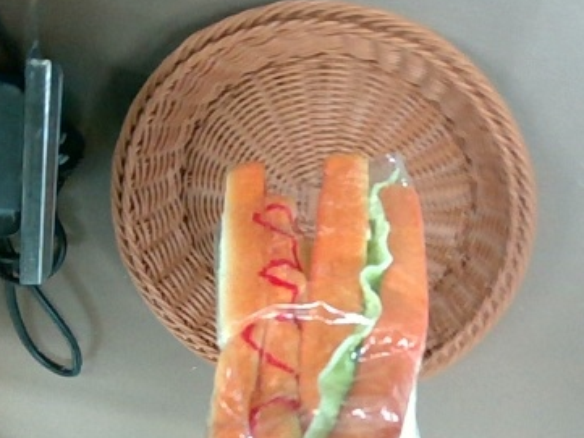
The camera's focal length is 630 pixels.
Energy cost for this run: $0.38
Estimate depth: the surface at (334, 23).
The camera is separated from the surface at (334, 23) by 383 mm.
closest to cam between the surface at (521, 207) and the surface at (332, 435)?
The surface at (521, 207) and the surface at (332, 435) differ in depth, and the closer of them is the surface at (332, 435).
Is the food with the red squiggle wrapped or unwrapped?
Wrapped in clear plastic
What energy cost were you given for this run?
$0.38
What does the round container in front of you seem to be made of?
It seems to be made of woven wicker or a similar woven material.
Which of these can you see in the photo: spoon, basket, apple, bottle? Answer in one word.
Basket
